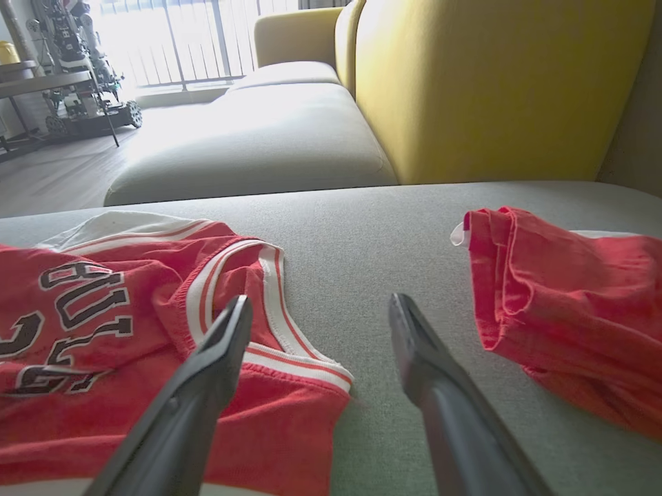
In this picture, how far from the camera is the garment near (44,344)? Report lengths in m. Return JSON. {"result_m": 0.194}
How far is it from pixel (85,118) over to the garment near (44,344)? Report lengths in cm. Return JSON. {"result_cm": 295.2}
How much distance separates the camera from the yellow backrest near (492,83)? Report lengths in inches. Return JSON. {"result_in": 19.0}
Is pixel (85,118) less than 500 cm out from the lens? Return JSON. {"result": true}
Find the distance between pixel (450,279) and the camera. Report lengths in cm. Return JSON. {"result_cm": 26.5}
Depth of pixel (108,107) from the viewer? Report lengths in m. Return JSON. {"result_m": 2.520}
